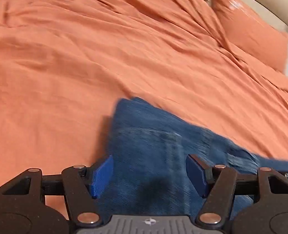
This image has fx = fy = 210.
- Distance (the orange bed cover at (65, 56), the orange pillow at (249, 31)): 104.1cm
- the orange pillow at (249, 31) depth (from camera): 97.2cm
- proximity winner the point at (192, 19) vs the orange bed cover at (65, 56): the orange bed cover at (65, 56)
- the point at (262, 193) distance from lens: 7.0cm
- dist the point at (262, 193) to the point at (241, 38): 111.7cm
